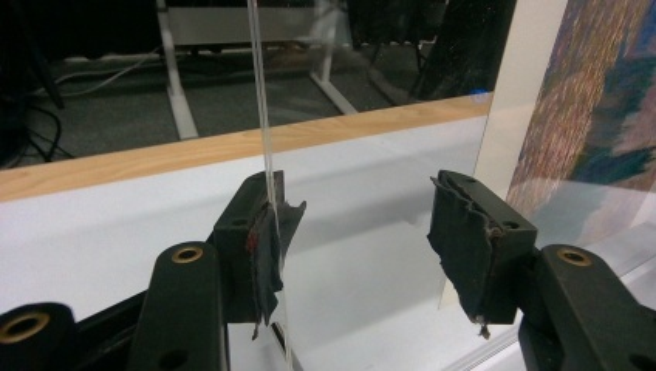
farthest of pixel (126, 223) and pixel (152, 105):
Pixel (152, 105).
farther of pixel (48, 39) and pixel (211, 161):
Pixel (48, 39).
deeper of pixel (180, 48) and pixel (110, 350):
Pixel (180, 48).
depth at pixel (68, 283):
0.207 m.
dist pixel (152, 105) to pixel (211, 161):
1.427 m.
